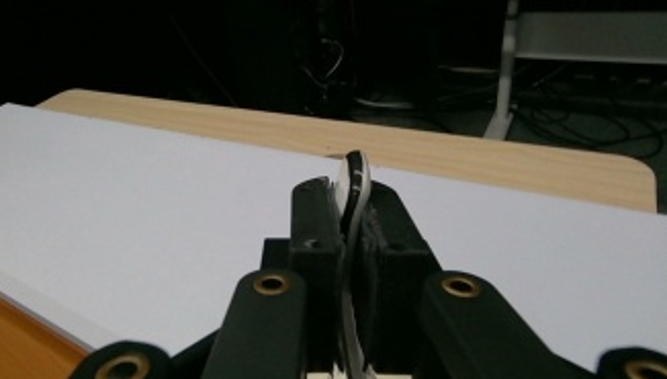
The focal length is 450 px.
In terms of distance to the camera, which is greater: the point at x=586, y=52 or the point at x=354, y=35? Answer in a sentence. Checking the point at x=586, y=52 against the point at x=354, y=35, the farther from the camera turns out to be the point at x=354, y=35.
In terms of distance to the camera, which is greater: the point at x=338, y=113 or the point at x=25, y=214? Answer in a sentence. Checking the point at x=338, y=113 against the point at x=25, y=214, the farther from the camera turns out to be the point at x=338, y=113.
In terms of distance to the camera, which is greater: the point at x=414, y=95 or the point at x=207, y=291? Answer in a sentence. Checking the point at x=414, y=95 against the point at x=207, y=291, the farther from the camera turns out to be the point at x=414, y=95.
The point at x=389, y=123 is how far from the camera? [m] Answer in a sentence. From where the picture was taken, the point at x=389, y=123 is about 1.69 metres away.
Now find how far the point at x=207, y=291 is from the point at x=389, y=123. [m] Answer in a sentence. In the real scene, the point at x=389, y=123 and the point at x=207, y=291 are separated by 1.46 metres, point to point.
